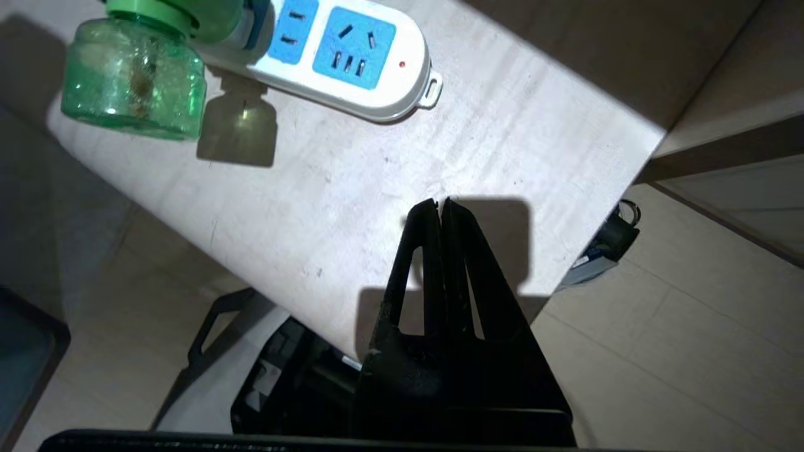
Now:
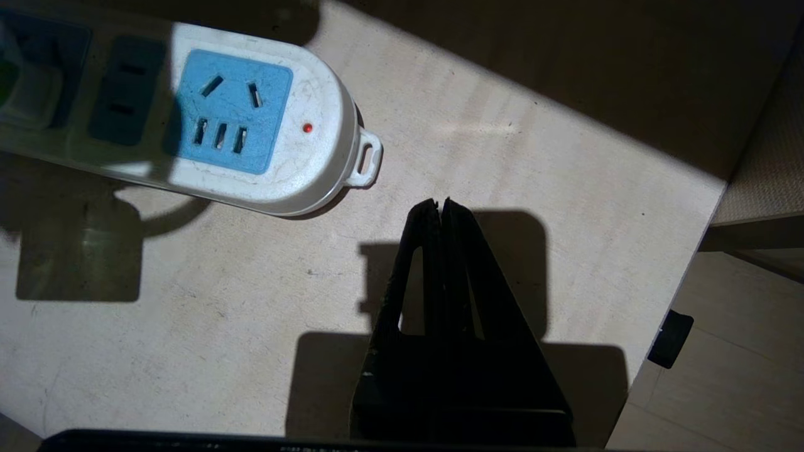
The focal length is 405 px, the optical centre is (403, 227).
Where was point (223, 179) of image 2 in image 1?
[347, 92]
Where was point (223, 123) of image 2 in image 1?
[351, 56]
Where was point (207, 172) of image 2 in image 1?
[338, 86]
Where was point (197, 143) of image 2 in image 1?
[334, 67]
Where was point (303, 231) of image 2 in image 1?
[385, 133]
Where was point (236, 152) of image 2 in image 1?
[357, 75]
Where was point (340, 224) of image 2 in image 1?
[410, 130]
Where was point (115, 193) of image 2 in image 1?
[261, 96]
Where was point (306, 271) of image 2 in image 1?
[384, 158]
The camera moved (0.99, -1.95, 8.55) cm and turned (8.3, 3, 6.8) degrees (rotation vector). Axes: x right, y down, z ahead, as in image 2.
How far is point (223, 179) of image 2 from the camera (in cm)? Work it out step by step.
Same point in image 1: (347, 92)
Lens distortion: small
Without the rotation = (347, 92) rotated by (-8.3, -3, -6.8) degrees = (316, 162)
Parallax in x = 316 - 223 = 93 px
Pixels from centre = 316 - 403 = -87 px
Depth = (focal length · move right - pixels from centre · move ahead) / parallax = (405 · 0.99 - (-87) · 8.55) / 93 = (400.95 - (-743.85)) / 93 = 1144.8 / 93 = 12.3 cm
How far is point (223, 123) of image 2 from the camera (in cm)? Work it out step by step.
Same point in image 1: (351, 56)
Lens distortion: small
Without the rotation = (351, 56) rotated by (-8.3, -3, -6.8) degrees = (316, 128)
Parallax in x = 316 - 223 = 93 px
Pixels from centre = 316 - 403 = -87 px
Depth = (focal length · move right - pixels from centre · move ahead) / parallax = (405 · 0.99 - (-87) · 8.55) / 93 = (400.95 - (-743.85)) / 93 = 1144.8 / 93 = 12.3 cm
